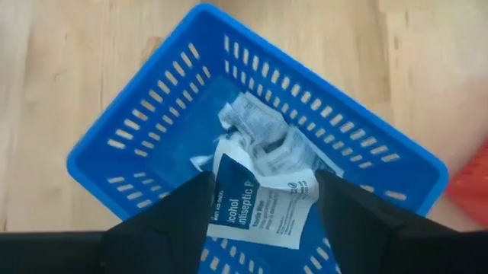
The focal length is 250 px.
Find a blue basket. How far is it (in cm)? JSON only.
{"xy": [214, 61], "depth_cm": 16.6}
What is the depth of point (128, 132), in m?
0.143
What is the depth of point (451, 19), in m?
0.186
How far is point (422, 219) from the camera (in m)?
0.066
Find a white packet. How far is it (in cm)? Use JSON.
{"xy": [263, 204], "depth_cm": 11.3}
